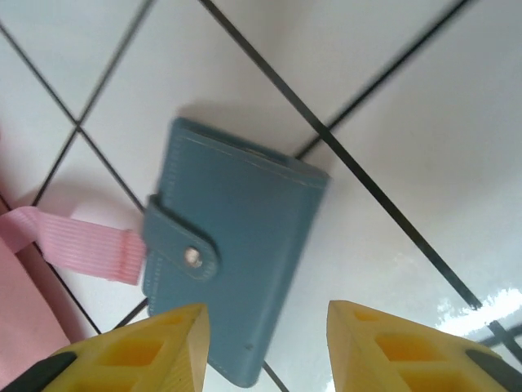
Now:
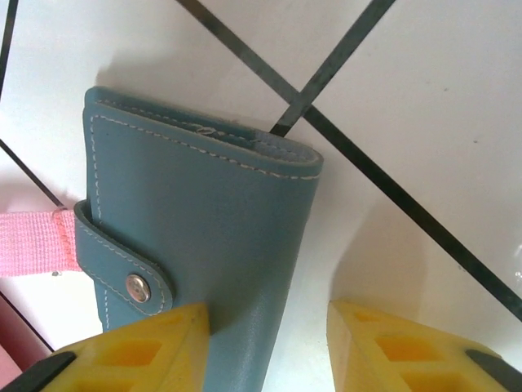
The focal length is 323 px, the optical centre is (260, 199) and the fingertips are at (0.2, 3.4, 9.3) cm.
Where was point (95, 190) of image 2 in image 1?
[167, 187]
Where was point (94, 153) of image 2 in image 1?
[171, 160]
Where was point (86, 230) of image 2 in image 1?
[155, 214]
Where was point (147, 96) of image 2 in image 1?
[215, 127]
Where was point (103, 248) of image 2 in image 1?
[168, 227]
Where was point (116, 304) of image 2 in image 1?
[168, 272]
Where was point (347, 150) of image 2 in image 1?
[355, 170]
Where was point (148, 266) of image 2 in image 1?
[203, 241]
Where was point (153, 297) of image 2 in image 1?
[203, 265]
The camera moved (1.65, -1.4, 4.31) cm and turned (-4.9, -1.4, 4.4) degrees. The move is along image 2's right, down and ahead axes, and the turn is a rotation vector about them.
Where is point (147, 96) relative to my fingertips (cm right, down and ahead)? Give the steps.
Match in image 1: (215, 127)
Lens distortion: small
Corrected for the turn = (215, 127) rotated by (4.9, 1.4, -4.4) degrees = (216, 101)
Shift in x = 216 - 147 = 69 px
Pixels from centre = 216 - 260 = -44 px
Depth = (focal length × move right - pixels from centre × move ahead) / shift = (323 × 1.65 - (-44) × 4.31) / 69 = (532.95 - (-189.64)) / 69 = 722.59 / 69 = 10.5 cm
Right of the camera = (x - centre x) × depth / focal length = (147 - 260) × 10.5 / 323 = -3.7 cm
Down from the camera = (y - centre y) × depth / focal length = (96 - 199) × 10.5 / 323 = -3.3 cm
Offset = (right, down, depth) - fingertips = (-3.7, -3.3, 10.5) - (0.2, 3.4, 9.3) = (-3.9, -6.7, 1.2) cm
Would the fingertips close on that exact spot? no
